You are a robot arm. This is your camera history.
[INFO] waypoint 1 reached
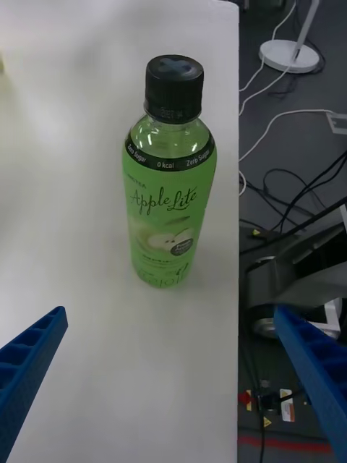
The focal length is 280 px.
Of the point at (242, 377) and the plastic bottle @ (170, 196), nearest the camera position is the plastic bottle @ (170, 196).
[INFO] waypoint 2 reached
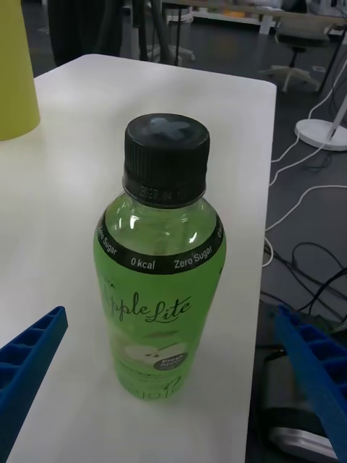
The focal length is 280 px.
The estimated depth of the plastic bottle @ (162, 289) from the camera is 11.6cm.
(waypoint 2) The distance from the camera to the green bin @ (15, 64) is 44.3cm.
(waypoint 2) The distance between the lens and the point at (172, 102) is 67.2cm.
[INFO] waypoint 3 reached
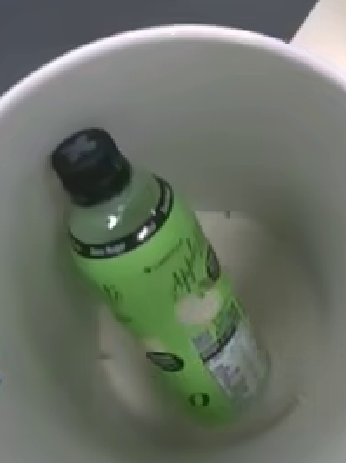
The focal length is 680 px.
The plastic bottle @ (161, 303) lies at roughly 33.9cm from the camera.
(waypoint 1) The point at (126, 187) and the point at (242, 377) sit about 71.5cm from each other.
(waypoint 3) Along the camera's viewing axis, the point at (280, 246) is 47.8cm out.
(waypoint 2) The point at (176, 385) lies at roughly 21.0cm from the camera.
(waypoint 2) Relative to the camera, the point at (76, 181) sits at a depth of 42.3cm.
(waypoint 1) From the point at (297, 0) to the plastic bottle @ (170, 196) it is 396.1cm.
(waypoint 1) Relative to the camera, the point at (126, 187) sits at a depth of 19.8cm.
